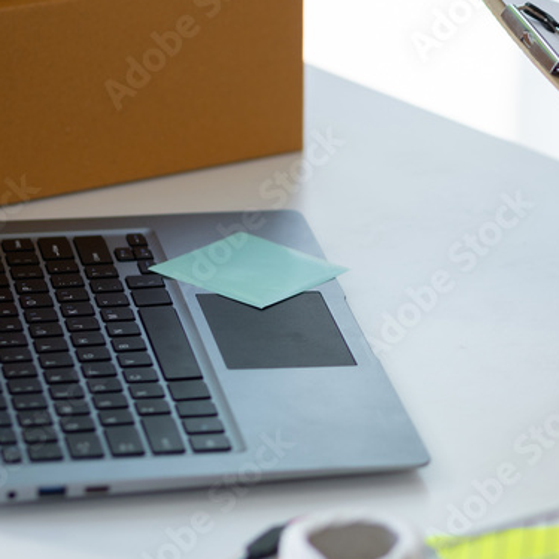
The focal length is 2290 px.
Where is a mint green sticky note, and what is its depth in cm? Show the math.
Pixel: (249, 270)
Endpoints: (151, 267), (345, 272)
Size in pixels = √((345 - 151)² + (272 - 267)²) = 194 px
Real size ≈ 9.5 cm
Distance = focal length · real size / size in pixels = 2290 · 9.5 / 194 = 112.1 cm
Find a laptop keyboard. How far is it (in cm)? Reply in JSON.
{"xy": [79, 349], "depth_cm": 102.2}
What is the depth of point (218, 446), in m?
0.968
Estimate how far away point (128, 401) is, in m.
0.987
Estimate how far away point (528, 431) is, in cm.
101.7
